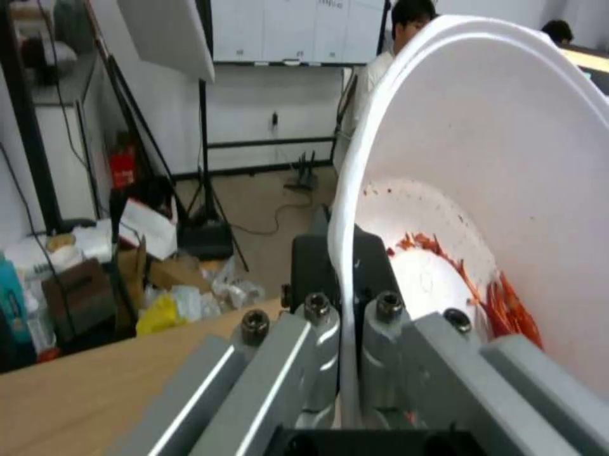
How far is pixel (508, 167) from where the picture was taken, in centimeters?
21.7 centimeters
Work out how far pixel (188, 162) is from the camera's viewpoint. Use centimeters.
280.8 centimeters
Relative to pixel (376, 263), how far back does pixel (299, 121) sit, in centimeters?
298.2 centimeters
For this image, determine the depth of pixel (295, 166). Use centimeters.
327.5 centimeters
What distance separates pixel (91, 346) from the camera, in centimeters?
80.6 centimeters
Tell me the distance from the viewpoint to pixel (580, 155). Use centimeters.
19.3 centimeters
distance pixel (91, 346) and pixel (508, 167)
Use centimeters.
95.8 centimeters
